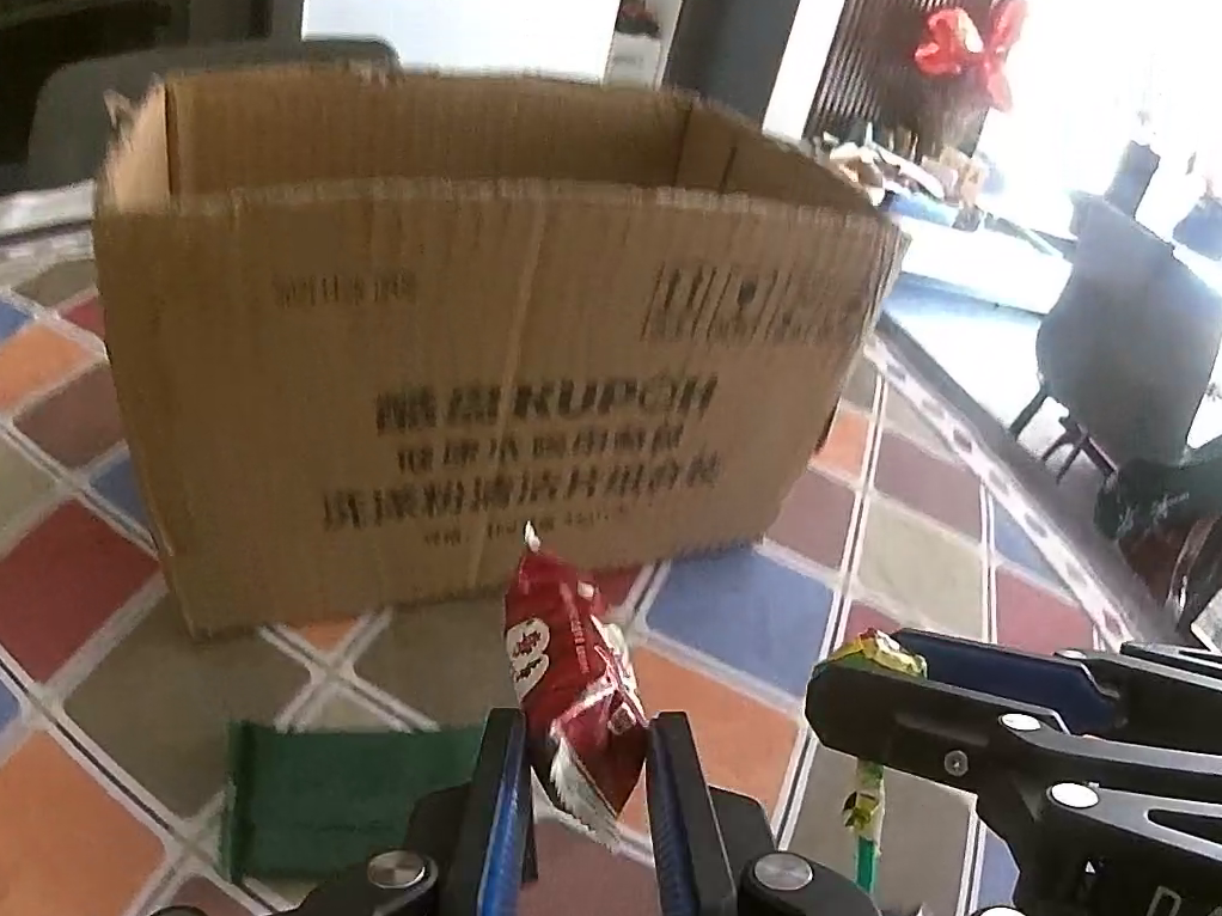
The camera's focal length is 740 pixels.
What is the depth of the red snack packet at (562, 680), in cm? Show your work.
Physical size ≈ 2.0 cm
Opposite edges: (516, 691), (629, 665)
Size in the image = √((629 - 516)² + (691 - 665)²) = 116 px
Depth = focal length · physical size / size in the image = 740 · 2.0 / 116 = 12.8 cm
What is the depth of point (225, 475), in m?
0.177
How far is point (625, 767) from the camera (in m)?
0.117
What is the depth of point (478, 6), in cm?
108.0
